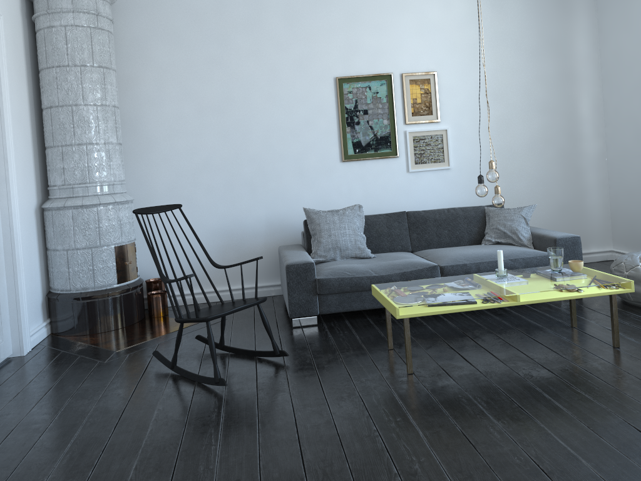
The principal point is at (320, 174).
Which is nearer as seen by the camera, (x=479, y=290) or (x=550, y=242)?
(x=550, y=242)

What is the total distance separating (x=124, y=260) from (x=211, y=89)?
172cm

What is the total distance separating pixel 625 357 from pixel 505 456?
52.8 inches

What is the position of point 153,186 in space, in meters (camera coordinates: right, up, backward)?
(-1.54, -0.11, -5.08)

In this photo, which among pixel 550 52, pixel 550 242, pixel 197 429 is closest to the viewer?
pixel 197 429

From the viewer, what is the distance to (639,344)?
3.25m

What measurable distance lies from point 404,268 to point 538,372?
1415 millimetres

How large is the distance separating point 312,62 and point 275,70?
36cm

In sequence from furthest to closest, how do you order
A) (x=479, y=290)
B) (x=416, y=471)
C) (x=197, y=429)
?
(x=479, y=290), (x=197, y=429), (x=416, y=471)

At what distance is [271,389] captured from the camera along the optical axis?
299cm

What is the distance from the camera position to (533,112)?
18.2ft

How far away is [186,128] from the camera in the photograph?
5118 millimetres

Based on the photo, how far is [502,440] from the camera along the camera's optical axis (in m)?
2.27

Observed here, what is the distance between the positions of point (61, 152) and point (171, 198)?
1.07 m

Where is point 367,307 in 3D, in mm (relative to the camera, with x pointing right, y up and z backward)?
(353, -1001, -4168)

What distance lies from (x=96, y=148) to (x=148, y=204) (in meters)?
0.82

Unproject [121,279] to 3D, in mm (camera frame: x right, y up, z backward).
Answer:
(-1633, -853, -4514)

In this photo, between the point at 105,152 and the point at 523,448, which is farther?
the point at 105,152

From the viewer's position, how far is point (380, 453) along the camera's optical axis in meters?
2.25

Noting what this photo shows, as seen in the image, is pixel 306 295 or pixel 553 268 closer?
pixel 553 268

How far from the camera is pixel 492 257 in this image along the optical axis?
433 cm

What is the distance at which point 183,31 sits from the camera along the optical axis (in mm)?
5111

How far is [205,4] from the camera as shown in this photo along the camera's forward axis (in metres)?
5.13
